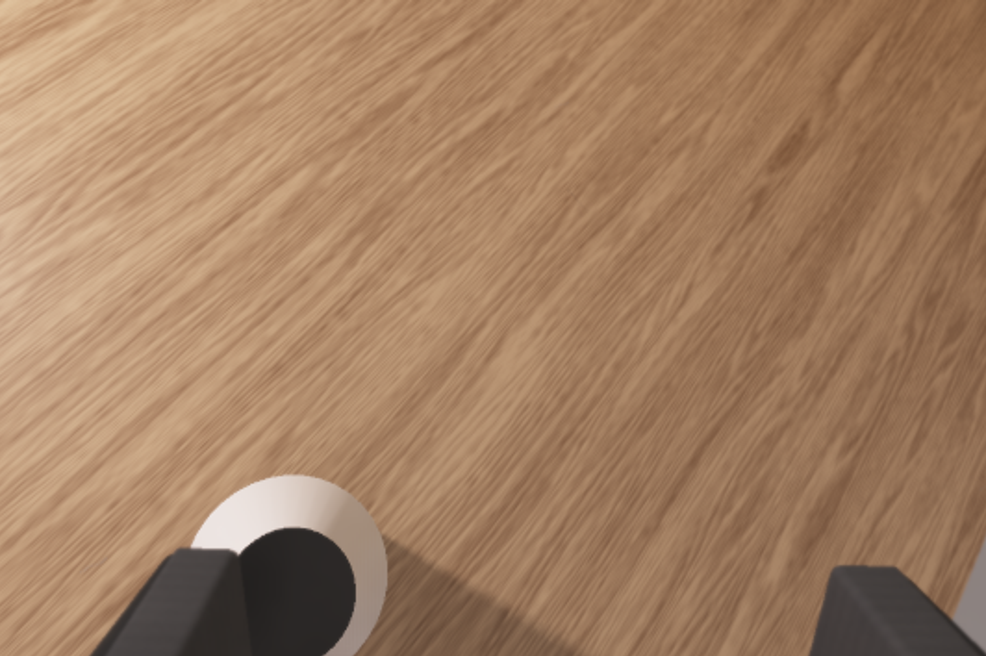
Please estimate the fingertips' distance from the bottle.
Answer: approx. 0.070 m
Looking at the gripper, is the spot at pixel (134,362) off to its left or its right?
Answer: left
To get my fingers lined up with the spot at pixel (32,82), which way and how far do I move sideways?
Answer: 0.237 m to the left
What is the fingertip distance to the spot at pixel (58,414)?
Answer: approx. 0.274 m
